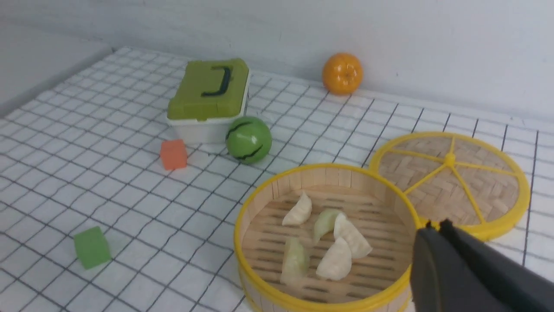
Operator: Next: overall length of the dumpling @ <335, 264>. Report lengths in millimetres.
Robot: About 47 millimetres.
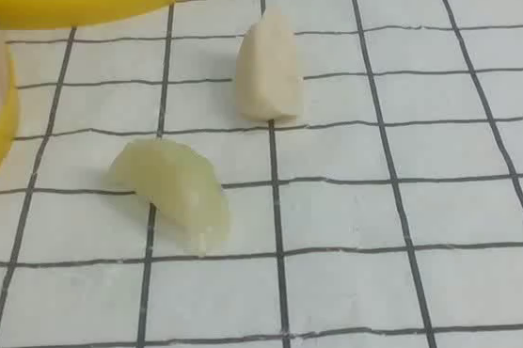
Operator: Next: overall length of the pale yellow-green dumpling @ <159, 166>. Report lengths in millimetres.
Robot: About 51 millimetres.
